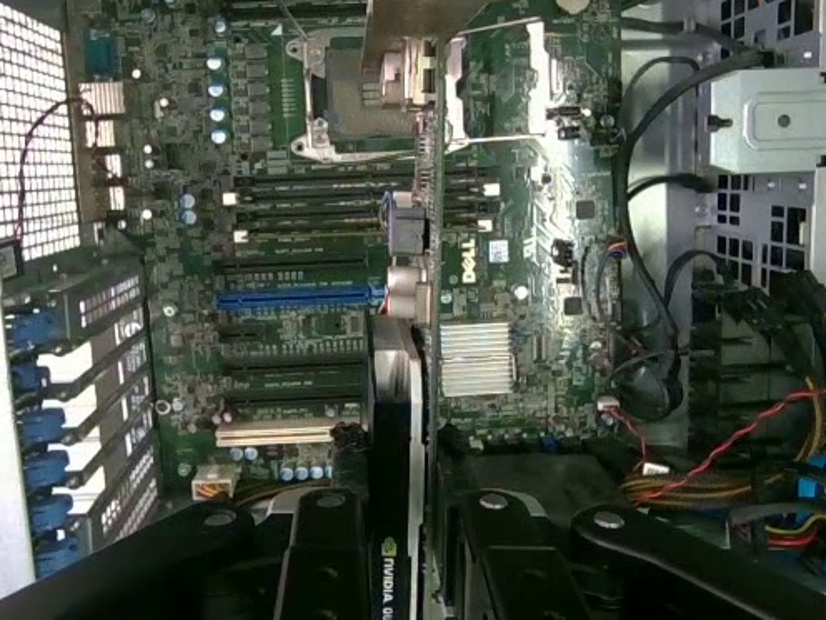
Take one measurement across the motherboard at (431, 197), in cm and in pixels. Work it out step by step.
True size ≈ 29.0 cm
Endpoints: (113, 225), (609, 182)
Size in the image = √((609 - 113)² + (225 - 182)²) = 498 px
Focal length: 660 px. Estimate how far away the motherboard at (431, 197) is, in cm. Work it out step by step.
Depth = focal length × true size / size in the image = 660 × 29.0 / 498 = 38.4 cm
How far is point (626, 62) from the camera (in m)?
0.386
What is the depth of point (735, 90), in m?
0.304
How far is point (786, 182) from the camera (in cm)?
33.2
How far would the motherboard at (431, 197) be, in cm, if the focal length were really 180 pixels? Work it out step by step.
Depth = focal length × true size / size in the image = 180 × 29.0 / 498 = 10.5 cm
